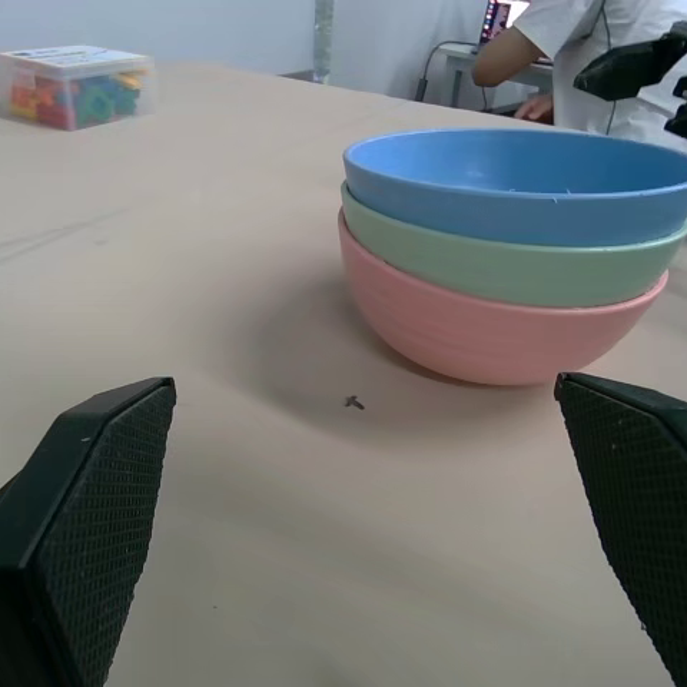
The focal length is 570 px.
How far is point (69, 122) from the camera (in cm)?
52.3
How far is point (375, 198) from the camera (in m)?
0.20
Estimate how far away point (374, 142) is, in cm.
25.3
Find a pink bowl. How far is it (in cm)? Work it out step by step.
Location: (465, 337)
Edge pixels: (352, 287), (623, 337)
Apparent size = √((623 - 352)² + (337 - 287)²) = 276 px
True size ≈ 10.2 cm
Depth = focal length · true size / apparent size = 570 · 10.2 / 276 = 21.1 cm
